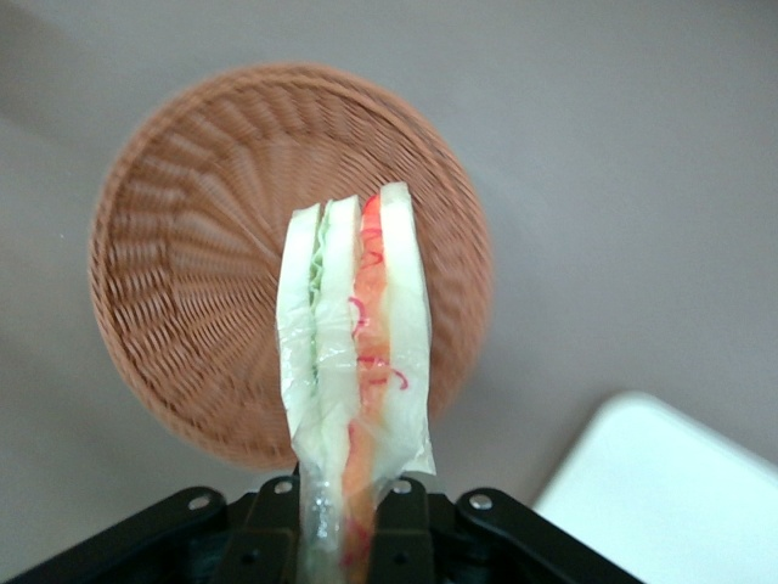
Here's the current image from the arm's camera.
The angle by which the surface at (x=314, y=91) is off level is 63 deg.
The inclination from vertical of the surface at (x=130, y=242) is 33 deg.
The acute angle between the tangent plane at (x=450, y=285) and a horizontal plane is 57 deg.
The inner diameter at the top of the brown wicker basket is 270 mm.
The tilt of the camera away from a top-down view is 8 deg.
